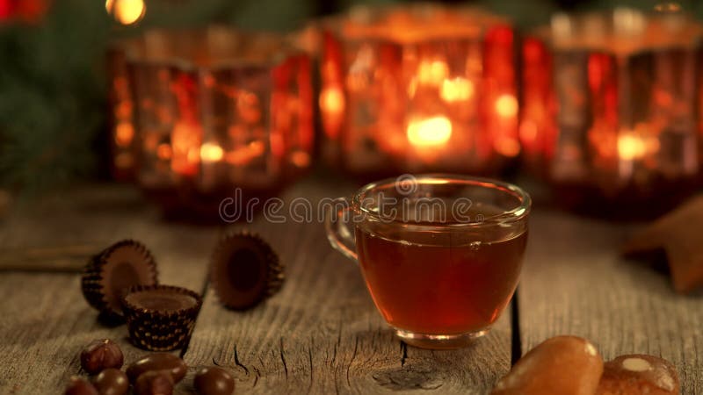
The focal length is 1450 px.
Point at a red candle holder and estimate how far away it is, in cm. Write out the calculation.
Position in the image: (219, 115)
Endpoints: (136, 143), (310, 85)
Span in pixels = sqrt((310 - 136)**2 + (143 - 85)**2) = 183 px
Real span ~ 8.9 cm
Distance from the camera = focal length * real span / span in pixels = 1450 * 8.9 / 183 = 70.5 cm
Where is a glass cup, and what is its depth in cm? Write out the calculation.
Position in the image: (436, 253)
Endpoints: (327, 218), (517, 277)
Span in pixels = sqrt((517 - 327)**2 + (277 - 218)**2) = 199 px
Real span ~ 7.7 cm
Distance from the camera = focal length * real span / span in pixels = 1450 * 7.7 / 199 = 56.1 cm
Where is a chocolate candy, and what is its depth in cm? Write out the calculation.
Position in the image: (244, 270)
Endpoints: (244, 232), (245, 308)
Span in pixels = sqrt((245 - 244)**2 + (308 - 232)**2) = 76 px
Real span ~ 3.2 cm
Distance from the camera = focal length * real span / span in pixels = 1450 * 3.2 / 76 = 61.1 cm
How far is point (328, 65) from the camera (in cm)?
74.5
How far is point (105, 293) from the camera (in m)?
0.587
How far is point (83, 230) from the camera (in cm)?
71.2
